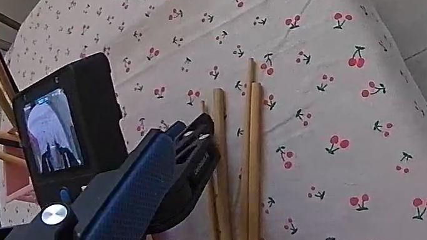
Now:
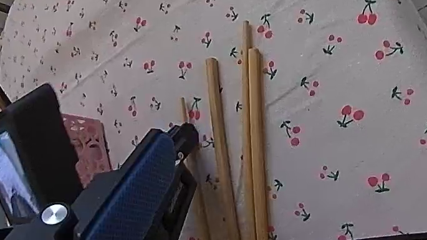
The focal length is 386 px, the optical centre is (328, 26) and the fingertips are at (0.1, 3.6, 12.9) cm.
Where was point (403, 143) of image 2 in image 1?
[381, 169]
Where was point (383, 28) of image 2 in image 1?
[369, 71]
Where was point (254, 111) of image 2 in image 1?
[254, 137]
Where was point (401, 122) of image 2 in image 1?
[381, 151]
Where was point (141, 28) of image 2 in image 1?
[153, 57]
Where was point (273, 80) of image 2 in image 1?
[272, 110]
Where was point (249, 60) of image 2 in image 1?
[252, 93]
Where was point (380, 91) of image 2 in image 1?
[364, 124]
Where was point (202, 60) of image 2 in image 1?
[210, 89]
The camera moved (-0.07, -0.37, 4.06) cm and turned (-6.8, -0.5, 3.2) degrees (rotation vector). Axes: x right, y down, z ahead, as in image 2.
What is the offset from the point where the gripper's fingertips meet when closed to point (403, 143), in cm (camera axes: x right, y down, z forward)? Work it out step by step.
In image 1: (381, 169)
Lens distortion: too large to triangulate
Estimated depth ~ 21.4 cm
Right of the camera ~ 4.4 cm
Down from the camera ~ 6.8 cm
From the fingertips = (right, down, depth) - fingertips = (4.4, 6.8, 21.4) - (0.1, 3.6, 12.9) = (4.3, 3.2, 8.5) cm
Would closing now pinch that exact spot? no
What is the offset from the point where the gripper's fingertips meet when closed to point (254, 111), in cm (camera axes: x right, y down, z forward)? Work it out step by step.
In image 1: (254, 137)
Lens distortion: too large to triangulate
Estimated depth ~ 25.0 cm
Right of the camera ~ -4.9 cm
Down from the camera ~ 5.7 cm
From the fingertips = (right, down, depth) - fingertips = (-4.9, 5.7, 25.0) - (0.1, 3.6, 12.9) = (-5.0, 2.1, 12.1) cm
Would closing now pinch that exact spot? no
